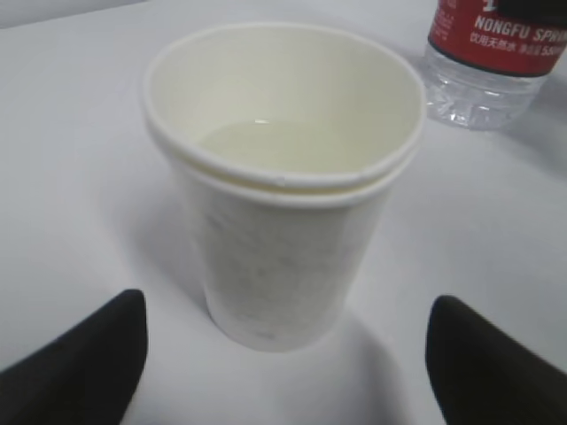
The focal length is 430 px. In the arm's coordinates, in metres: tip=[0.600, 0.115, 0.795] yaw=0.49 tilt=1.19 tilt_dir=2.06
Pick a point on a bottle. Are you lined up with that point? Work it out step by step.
Bottle: pixel (487, 64)
Spot straight below the gripper: (288, 364)
Gap right in the picture ~ 0.100 m
Gap up in the picture ~ 0.146 m
Picture right, in the arm's axes = (cos(yaw), sin(yaw)) = (cos(0.49), sin(0.49)) = (0.882, 0.471)
Picture up, in the arm's axes = (-sin(yaw), cos(yaw)) = (-0.471, 0.882)
Move = gap right * picture right + gap up * picture up = 0.100 * (0.882, 0.471) + 0.146 * (-0.471, 0.882) = (0.019, 0.176) m
New position = tip + move = (0.600, 0.115) + (0.019, 0.176) = (0.619, 0.291) m
Length of the move = sqrt(0.019**2 + 0.176**2) = 0.177 m
Lined up (within 0.02 m)? 0.177 >= 0.02, so no
